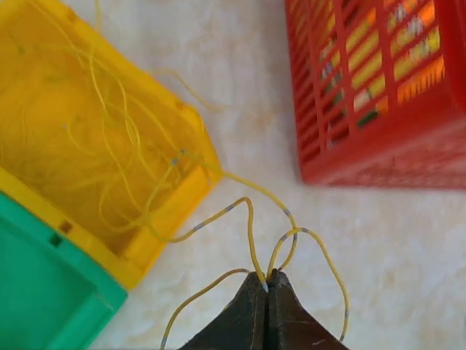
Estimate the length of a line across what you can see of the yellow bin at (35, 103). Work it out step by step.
Actual span ~ 11.8 cm
Edges: (9, 196), (120, 54)
Apparent span = sqrt((120 - 9)**2 + (196 - 54)**2) = 180 px
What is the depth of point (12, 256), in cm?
29.6
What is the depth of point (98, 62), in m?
0.28
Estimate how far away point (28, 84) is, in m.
0.32
